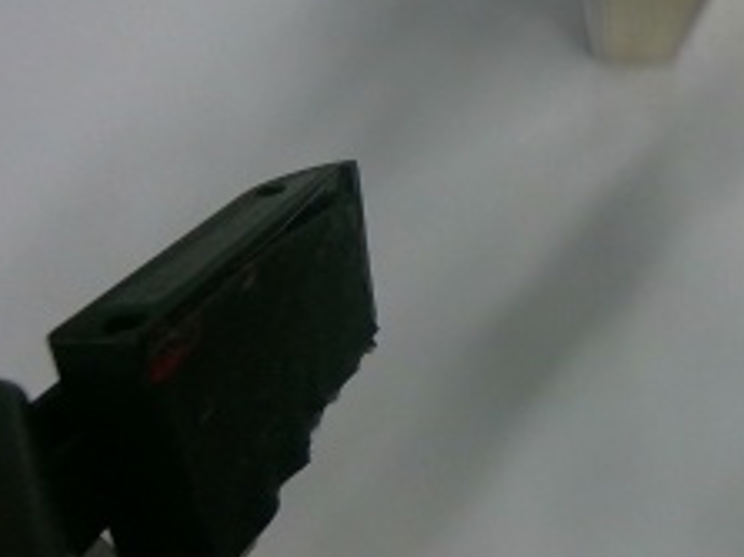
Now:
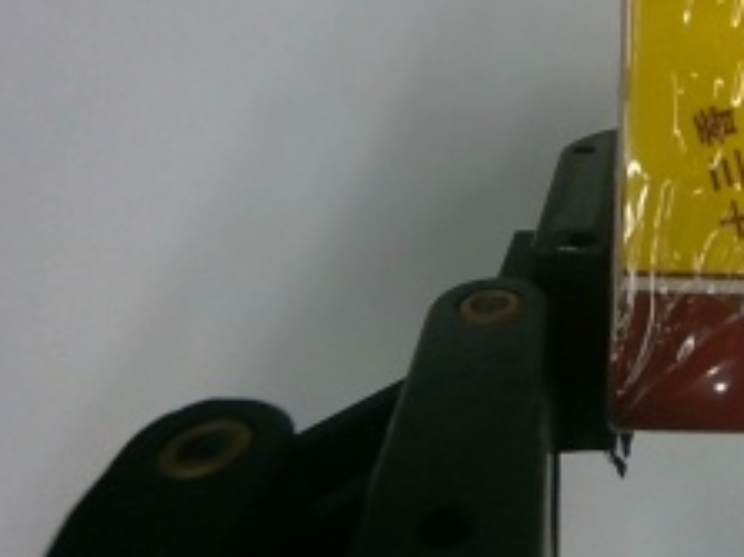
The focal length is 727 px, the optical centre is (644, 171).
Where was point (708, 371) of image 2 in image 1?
moved
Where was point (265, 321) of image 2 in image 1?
out of view
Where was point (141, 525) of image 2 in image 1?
on the gripper
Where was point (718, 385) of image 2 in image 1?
moved
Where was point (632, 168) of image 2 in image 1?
moved
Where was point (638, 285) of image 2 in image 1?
moved
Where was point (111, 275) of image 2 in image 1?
out of view
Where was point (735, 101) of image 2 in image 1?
moved
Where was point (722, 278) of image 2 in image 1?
moved
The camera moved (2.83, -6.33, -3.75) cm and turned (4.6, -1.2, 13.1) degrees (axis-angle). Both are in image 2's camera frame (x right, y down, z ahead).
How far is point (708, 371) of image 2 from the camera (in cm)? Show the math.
Match in image 1: it moved, so can't triangulate
Depth by eye: about 7.5 cm
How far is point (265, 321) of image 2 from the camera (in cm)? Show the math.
Match in image 1: out of view, so can't triangulate
Depth by eye: about 24.7 cm
